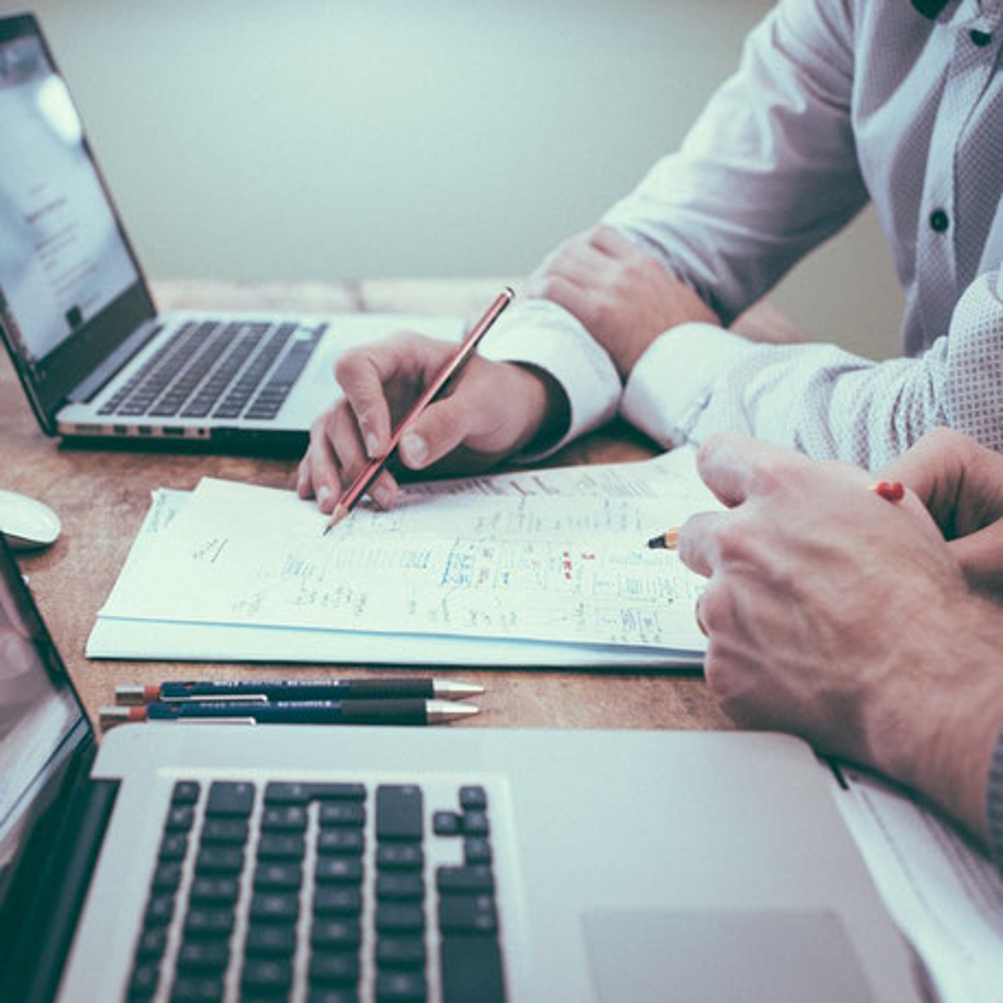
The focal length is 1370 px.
- Tell me the distance from the viewpoint to the paper at x=425, y=571. [cm] Spell it out.
- sixty centimetres
- Is the laptop keyboard at x=217, y=372 nearer than 200 centimetres to the camera or not? True or false?
- true
- What's the distance to point x=958, y=361 from the camera position (cm)? Spell it out.
- sixty-four centimetres
- What's the 3D distance the laptop keyboard at x=217, y=372 to the shirt cuff at x=558, y=361 (cm)? Spell it out.
- twenty centimetres
- Which lies at the greater depth: point x=966, y=230 or the pen at x=293, y=713?
- point x=966, y=230
- Can you tell how much farther the camera is from the shirt cuff at x=558, y=361 than from the pen clip at x=219, y=698 (cm)? Spell it out.
- twenty-three centimetres
- is point x=134, y=811 more distant from the lens than point x=311, y=643
True or false?
- false
